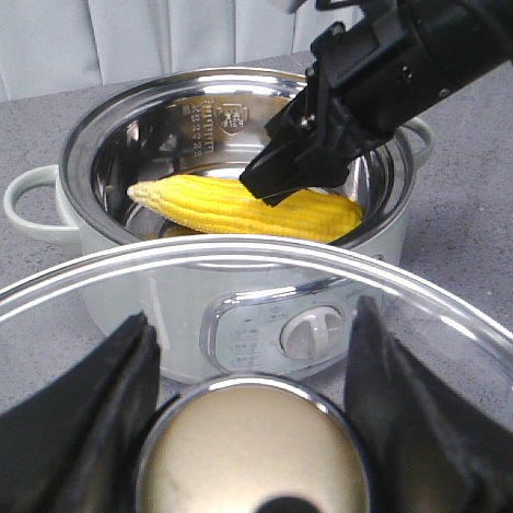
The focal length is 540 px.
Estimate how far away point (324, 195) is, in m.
0.37
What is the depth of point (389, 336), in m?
0.11
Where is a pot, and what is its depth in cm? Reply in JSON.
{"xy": [194, 120], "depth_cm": 45.0}
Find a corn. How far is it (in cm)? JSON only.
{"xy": [209, 205], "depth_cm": 36.6}
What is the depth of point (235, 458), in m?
0.09
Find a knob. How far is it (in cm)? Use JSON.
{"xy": [311, 334], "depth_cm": 30.7}
